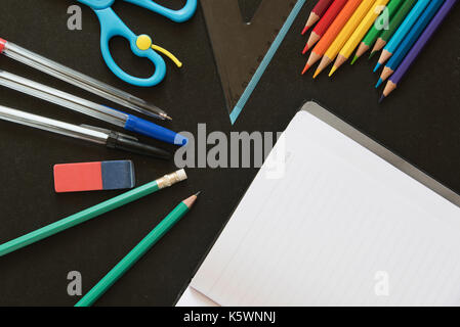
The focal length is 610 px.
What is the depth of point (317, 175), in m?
0.358
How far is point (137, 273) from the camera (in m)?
0.372
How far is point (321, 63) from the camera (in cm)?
36.4
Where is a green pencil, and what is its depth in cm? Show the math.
Location: (137, 252)
Edge pixels: (75, 306), (199, 193)
Size in the image = √((199 − 75)² + (306 − 193)²) = 168 px
Real size ≈ 10.1 cm
Distance = focal length × real size ÷ size in the image = 610 × 10.1 ÷ 168 = 36.7 cm
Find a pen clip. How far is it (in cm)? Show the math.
Location: (109, 132)
Edge pixels: (80, 125), (138, 139)
Size in the image = √((138 − 80)² + (139 − 125)²) = 60 px
Real size ≈ 3.7 cm
Distance = focal length × real size ÷ size in the image = 610 × 3.7 ÷ 60 = 37.6 cm
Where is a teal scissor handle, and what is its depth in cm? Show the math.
Location: (124, 32)
Edge pixels: (94, 10), (156, 84)
Size in the image = √((156 − 94)² + (84 − 10)²) = 97 px
Real size ≈ 5.8 cm
Distance = focal length × real size ÷ size in the image = 610 × 5.8 ÷ 97 = 36.5 cm
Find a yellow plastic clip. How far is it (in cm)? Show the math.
Location: (148, 43)
Edge pixels: (137, 38), (181, 63)
Size in the image = √((181 − 137)² + (63 − 38)²) = 51 px
Real size ≈ 3.1 cm
Distance = focal length × real size ÷ size in the image = 610 × 3.1 ÷ 51 = 37.1 cm
